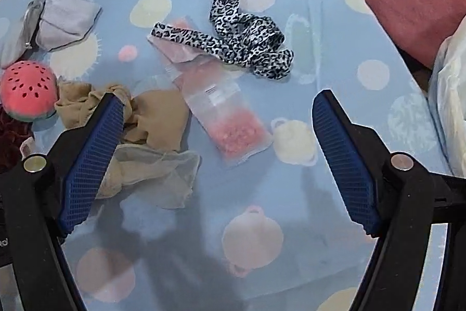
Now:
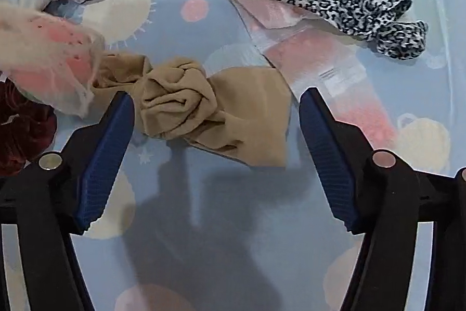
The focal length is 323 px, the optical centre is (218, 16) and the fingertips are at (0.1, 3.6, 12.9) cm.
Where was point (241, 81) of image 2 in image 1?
[154, 99]
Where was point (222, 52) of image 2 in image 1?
[145, 81]
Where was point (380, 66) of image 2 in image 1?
[257, 85]
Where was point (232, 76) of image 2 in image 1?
[149, 96]
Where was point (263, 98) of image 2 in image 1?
[167, 109]
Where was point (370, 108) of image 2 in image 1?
[242, 113]
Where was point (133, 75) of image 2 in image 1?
[83, 96]
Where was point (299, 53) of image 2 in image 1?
[194, 78]
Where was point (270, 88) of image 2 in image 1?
[173, 103]
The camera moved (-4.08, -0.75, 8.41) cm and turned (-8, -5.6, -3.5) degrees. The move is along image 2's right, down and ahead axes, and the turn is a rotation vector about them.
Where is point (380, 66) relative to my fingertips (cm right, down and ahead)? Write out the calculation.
Match in image 1: (257, 85)
Lens distortion: too large to triangulate
Estimated depth ≈ 17.3 cm
Right of the camera ≈ 9.7 cm
Down from the camera ≈ 3.0 cm
From the fingertips = (right, down, depth) - fingertips = (9.7, 3.0, 17.3) - (0.1, 3.6, 12.9) = (9.6, -0.6, 4.4) cm
Is that point where the fingertips would close? no
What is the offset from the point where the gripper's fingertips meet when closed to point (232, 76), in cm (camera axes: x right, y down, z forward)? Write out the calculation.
Match in image 1: (149, 96)
Lens distortion: too large to triangulate
Estimated depth ≈ 15.9 cm
Right of the camera = (x - centre x) · depth / focal length = (232 - 218) · 15.9 / 323 = 0.7 cm
Down from the camera = (y - centre y) · depth / focal length = (76 - 16) · 15.9 / 323 = 3.0 cm
From the fingertips = (right, down, depth) - fingertips = (0.7, 3.0, 15.9) - (0.1, 3.6, 12.9) = (0.6, -0.6, 3.0) cm
Is that point where the fingertips would close? no
